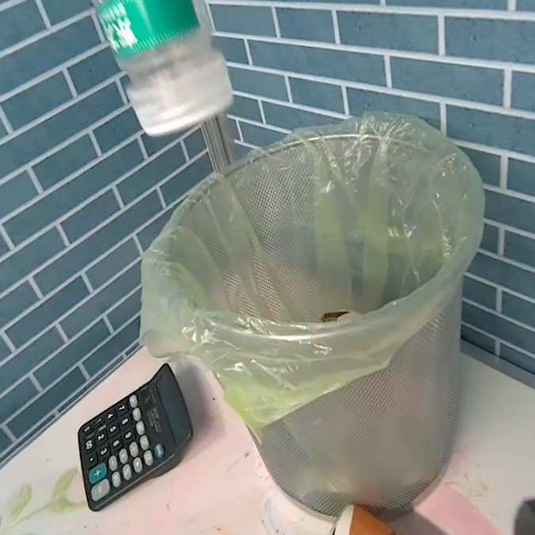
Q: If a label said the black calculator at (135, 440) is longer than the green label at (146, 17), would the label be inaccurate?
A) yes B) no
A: B
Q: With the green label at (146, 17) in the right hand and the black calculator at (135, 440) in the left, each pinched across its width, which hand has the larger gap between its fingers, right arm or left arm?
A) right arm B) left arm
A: B
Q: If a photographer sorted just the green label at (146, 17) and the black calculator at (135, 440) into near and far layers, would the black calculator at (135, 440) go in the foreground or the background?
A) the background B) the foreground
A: A
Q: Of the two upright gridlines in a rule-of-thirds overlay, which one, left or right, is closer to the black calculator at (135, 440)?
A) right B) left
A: B
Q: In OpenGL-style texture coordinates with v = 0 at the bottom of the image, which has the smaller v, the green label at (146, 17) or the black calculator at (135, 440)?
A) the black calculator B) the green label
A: A
